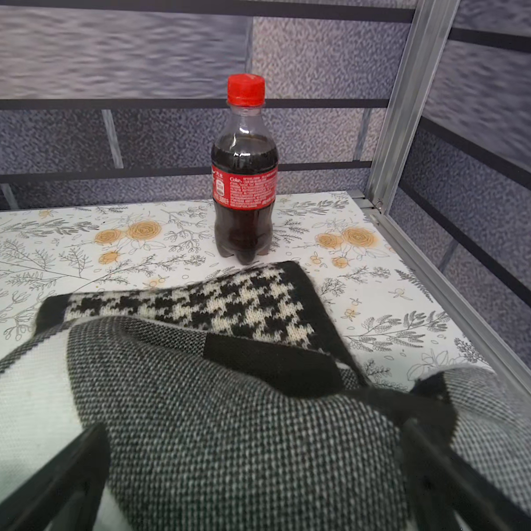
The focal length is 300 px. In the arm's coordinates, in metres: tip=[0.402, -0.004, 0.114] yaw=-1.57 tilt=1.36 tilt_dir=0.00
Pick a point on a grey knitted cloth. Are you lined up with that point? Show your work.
Grey knitted cloth: pixel (235, 414)
Spot straight below the gripper: (252, 444)
Offset right in the picture ≈ -0.007 m
Offset up in the picture ≈ 0.011 m
Picture right, in the arm's axes = (cos(yaw), sin(yaw)) = (cos(-1.57), sin(-1.57)) = (0.001, -1.000)
Picture up, in the arm's axes = (-sin(yaw), cos(yaw)) = (1.000, 0.001)
Move = offset right * picture right + offset up * picture up = -0.007 * (0.001, -1.000) + 0.011 * (1.000, 0.001) = (0.011, 0.007) m
Target = tip + move = (0.402, -0.004) + (0.011, 0.007) = (0.413, 0.003) m
Distance to move = sqrt(0.011^2 + 0.007^2) = 0.013 m
Lined up (within 0.02 m)? 0.013 < 0.02, so yes
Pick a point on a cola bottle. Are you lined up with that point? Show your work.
Cola bottle: pixel (245, 169)
Spot straight below the gripper: (252, 444)
Offset right in the picture ≈ -0.009 m
Offset up in the picture ≈ 0.214 m
Picture right, in the arm's axes = (cos(yaw), sin(yaw)) = (cos(-1.57), sin(-1.57)) = (0.001, -1.000)
Picture up, in the arm's axes = (-sin(yaw), cos(yaw)) = (1.000, 0.001)
Move = offset right * picture right + offset up * picture up = -0.009 * (0.001, -1.000) + 0.214 * (1.000, 0.001) = (0.214, 0.009) m
Target = tip + move = (0.402, -0.004) + (0.214, 0.009) = (0.616, 0.005) m
Distance to move = sqrt(0.214^2 + 0.009^2) = 0.214 m
Lined up (within 0.02 m)? 0.214 >= 0.02, so no
